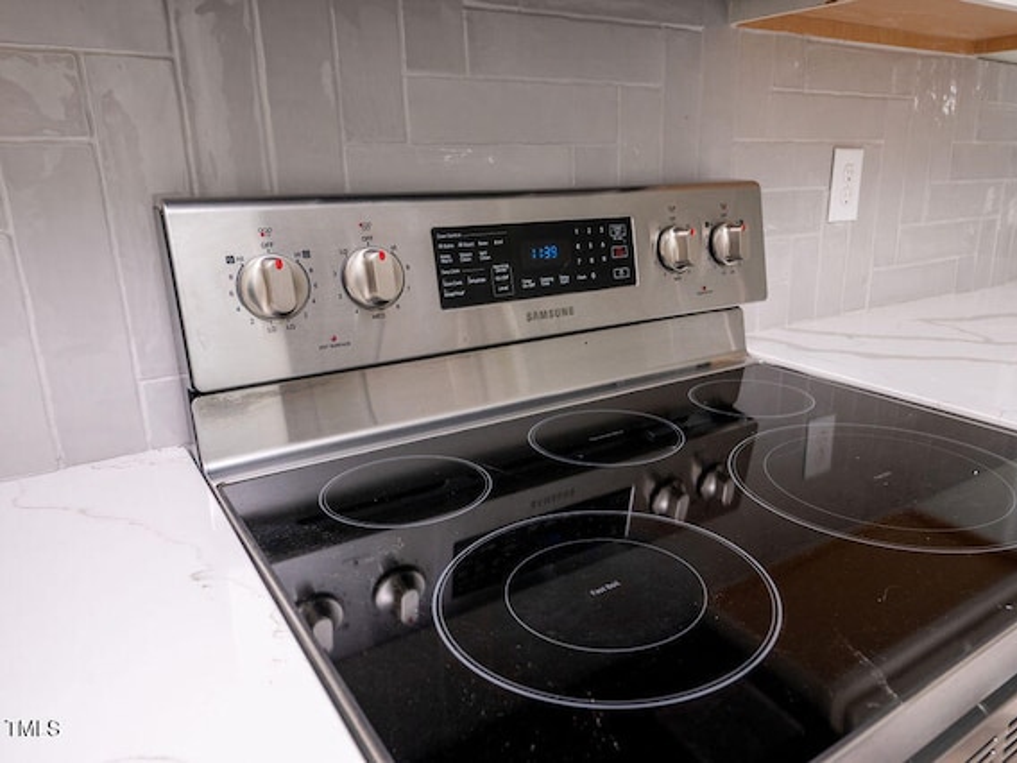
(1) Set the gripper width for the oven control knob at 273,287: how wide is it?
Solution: approx. 2.3in
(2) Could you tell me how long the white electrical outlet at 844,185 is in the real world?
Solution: approx. 4.4in
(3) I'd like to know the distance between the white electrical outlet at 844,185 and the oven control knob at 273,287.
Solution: approx. 37.0in
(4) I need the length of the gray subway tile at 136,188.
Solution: approx. 11.5in
